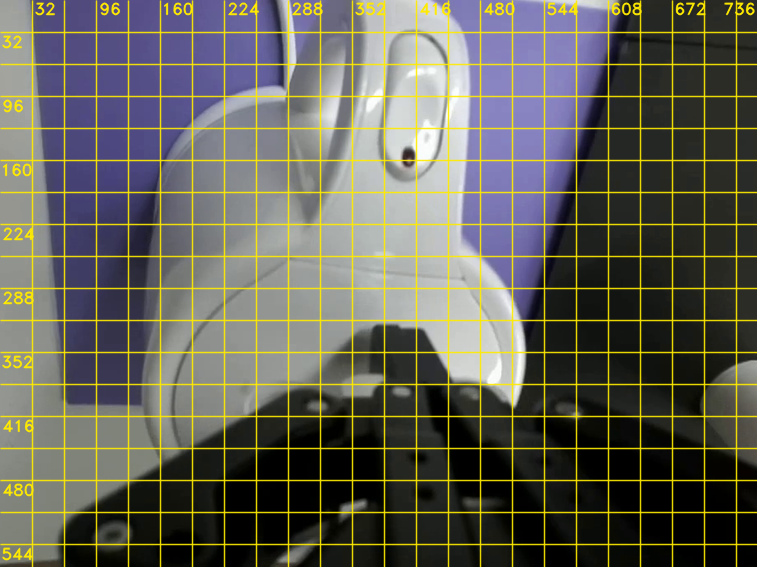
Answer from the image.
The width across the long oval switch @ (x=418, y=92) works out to 0.6 inches.
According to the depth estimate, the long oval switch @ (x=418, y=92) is 6.2 inches from the camera.
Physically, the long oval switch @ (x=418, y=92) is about 1.5 inches in length.
